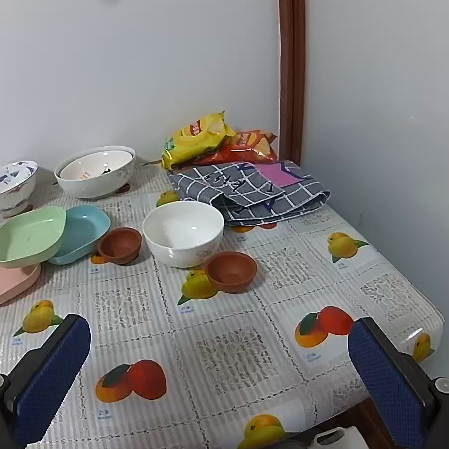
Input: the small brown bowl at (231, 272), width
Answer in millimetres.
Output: 71 mm
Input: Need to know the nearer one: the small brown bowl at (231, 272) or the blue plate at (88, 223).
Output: The small brown bowl
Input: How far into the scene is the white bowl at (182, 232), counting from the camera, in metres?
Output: 0.500 m
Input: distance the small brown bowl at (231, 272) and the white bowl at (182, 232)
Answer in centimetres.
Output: 11.6 cm
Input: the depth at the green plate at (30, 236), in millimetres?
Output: 474 mm
